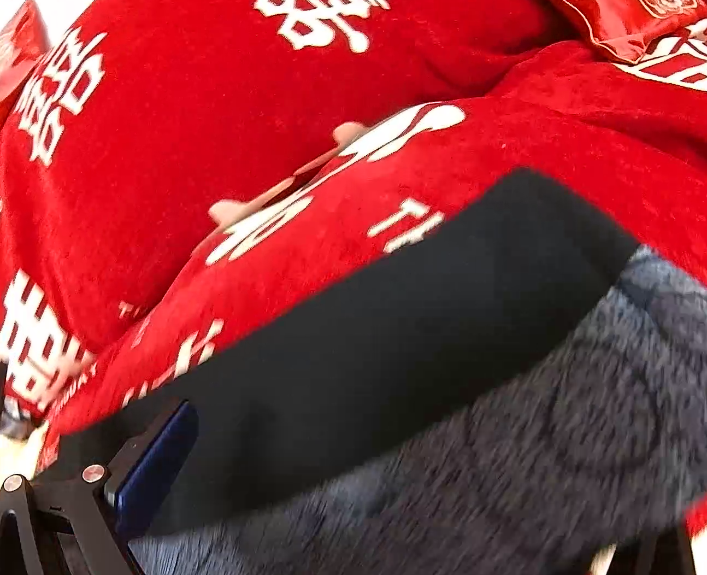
Input: how much deeper in the frame is the point at <74, 312> than the point at <192, 101>
I need it in centimetres. Answer in a sentence.
Output: In this image, the point at <74, 312> is behind the point at <192, 101> by roughly 11.9 centimeters.
Input: how much deeper in the frame is the point at <122, 167> than the point at <469, 172>
I need it in centimetres. Answer in a sentence.
Output: In this image, the point at <122, 167> is behind the point at <469, 172> by roughly 15.6 centimeters.
Input: I want to know how far the point at <209, 310> is from the camera. I need it in centimetres. Answer in a sentence.
Output: The point at <209, 310> is at a depth of 29.8 centimeters.
Input: How far is the point at <174, 47> from me, looking through this camera, in centimetres? Answer in a sentence.
Output: The depth of the point at <174, 47> is 32.3 centimeters.
Input: the depth at the point at <312, 100>, in centimetres? Answer in a sentence.
Output: The picture puts the point at <312, 100> at a depth of 38.2 centimeters.
Input: Measure the point at <174, 47> to the point at <74, 312>, straight line. I need it in centimetres. Answer in a sentence.
Output: Taking depth into account, the point at <174, 47> and the point at <74, 312> are 49.9 centimeters apart.
Input: how far away is the point at <469, 172> from the point at <192, 101>
I need it in centimetres. Answer in a sentence.
Output: The point at <192, 101> and the point at <469, 172> sit about 36.2 centimeters from each other.
